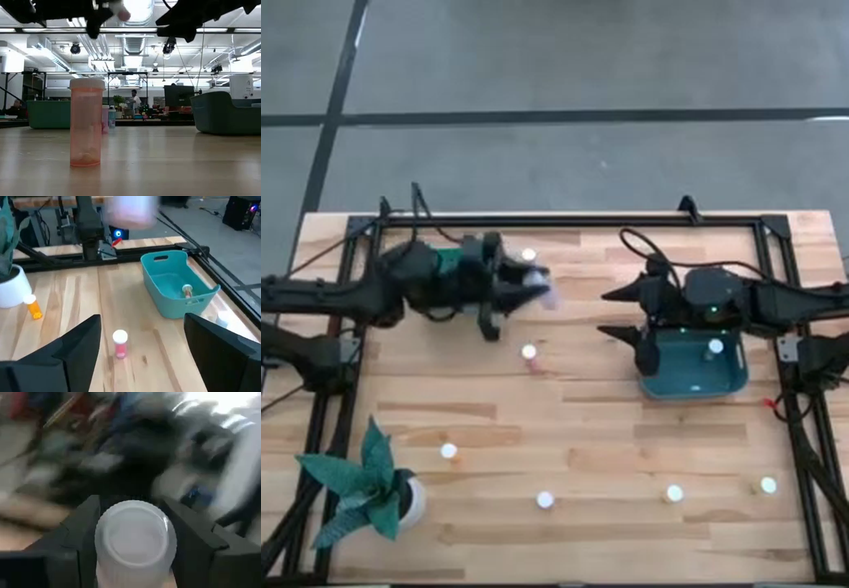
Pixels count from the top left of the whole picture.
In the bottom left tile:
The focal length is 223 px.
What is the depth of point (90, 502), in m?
0.10
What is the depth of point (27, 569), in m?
0.04
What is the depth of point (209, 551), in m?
0.06
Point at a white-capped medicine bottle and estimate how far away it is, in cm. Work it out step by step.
Pixel: (135, 540)
Endpoints: (95, 544), (176, 544)
Size in the image = 176 - 95 = 81 px
Physical size ≈ 3.0 cm
Distance = focal length × physical size / size in the image = 223 × 3.0 / 81 = 8.3 cm
